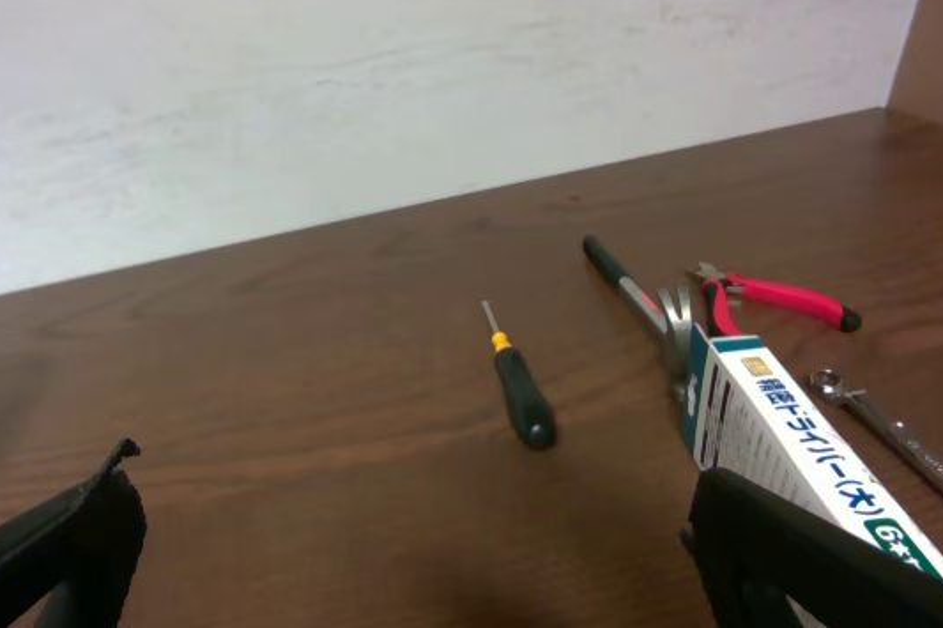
(1) Please say whether the silver wrench seen at (827,386) lies to the right of the robot's hand. Answer yes or no.
Solution: yes
(2) What is the distance between the camera and the silver wrench seen at (827,386)? Don't use digits.
Solution: thirty centimetres
